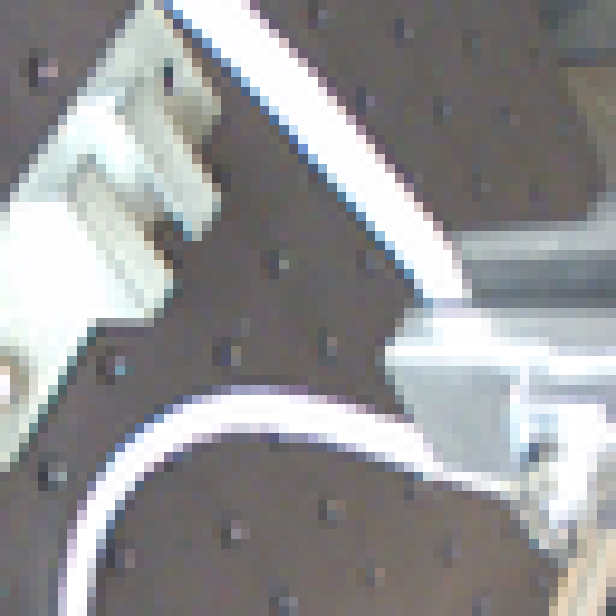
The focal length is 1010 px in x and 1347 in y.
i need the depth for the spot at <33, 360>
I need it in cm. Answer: 22.6 cm
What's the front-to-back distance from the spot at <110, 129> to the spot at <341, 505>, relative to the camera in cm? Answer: 6.9 cm
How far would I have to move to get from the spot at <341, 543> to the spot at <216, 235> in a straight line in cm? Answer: 8.1 cm
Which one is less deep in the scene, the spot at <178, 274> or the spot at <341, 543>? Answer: the spot at <178, 274>
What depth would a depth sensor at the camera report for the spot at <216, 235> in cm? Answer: 26.3 cm
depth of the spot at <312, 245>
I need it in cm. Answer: 28.5 cm
